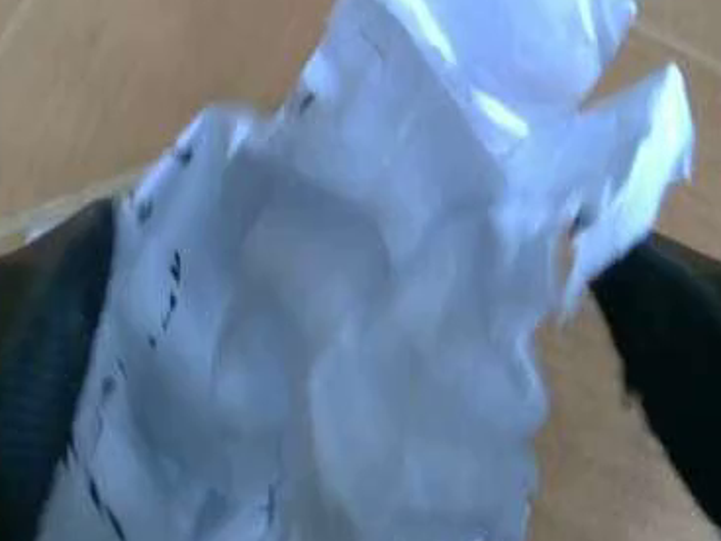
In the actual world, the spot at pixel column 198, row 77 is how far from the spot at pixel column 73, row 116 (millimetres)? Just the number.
36
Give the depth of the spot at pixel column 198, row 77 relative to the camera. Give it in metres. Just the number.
0.171
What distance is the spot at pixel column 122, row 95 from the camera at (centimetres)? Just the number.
16.9
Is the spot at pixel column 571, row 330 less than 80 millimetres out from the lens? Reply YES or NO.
NO.
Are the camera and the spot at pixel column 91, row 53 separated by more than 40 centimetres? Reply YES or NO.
NO.
